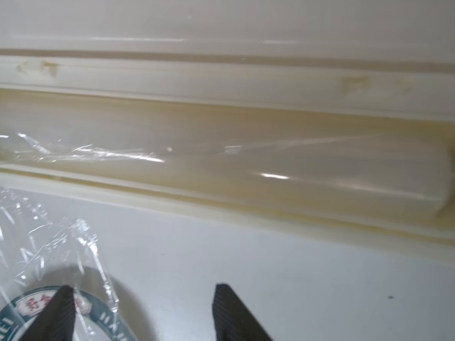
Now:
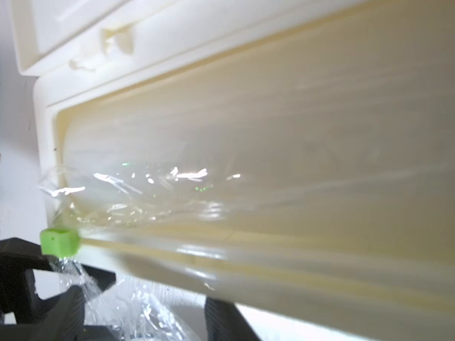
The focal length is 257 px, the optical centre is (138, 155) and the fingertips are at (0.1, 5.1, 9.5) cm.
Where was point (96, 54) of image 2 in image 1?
[36, 70]
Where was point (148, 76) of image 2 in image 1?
[65, 92]
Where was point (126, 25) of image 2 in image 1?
[55, 64]
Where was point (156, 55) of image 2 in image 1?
[71, 84]
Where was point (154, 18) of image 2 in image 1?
[75, 68]
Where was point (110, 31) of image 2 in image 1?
[47, 63]
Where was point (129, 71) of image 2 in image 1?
[53, 85]
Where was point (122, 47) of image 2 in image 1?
[51, 73]
